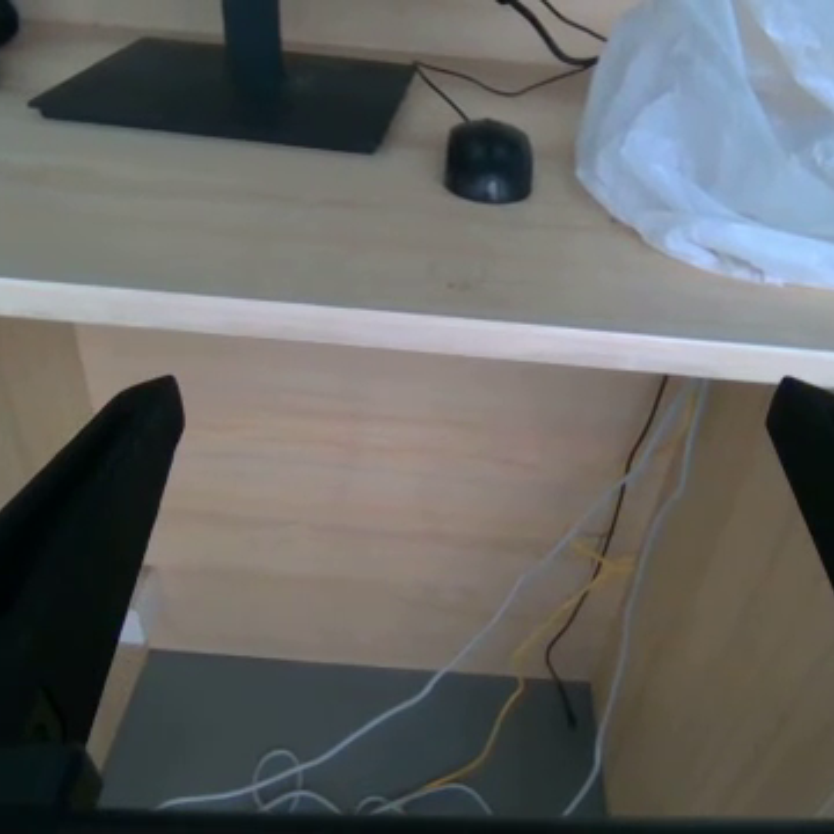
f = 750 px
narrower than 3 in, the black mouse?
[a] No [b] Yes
[b]
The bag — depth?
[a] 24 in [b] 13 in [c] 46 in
[b]
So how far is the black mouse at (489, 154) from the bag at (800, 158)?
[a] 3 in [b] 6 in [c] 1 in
[b]
